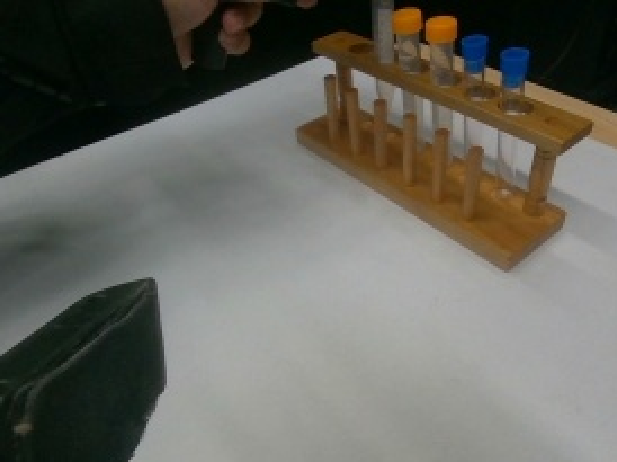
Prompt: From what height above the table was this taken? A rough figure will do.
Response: 242 millimetres.

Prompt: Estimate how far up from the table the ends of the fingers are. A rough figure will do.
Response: 158 millimetres.

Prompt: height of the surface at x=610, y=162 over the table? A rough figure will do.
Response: 0 millimetres.

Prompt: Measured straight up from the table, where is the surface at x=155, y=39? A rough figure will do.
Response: 141 millimetres.

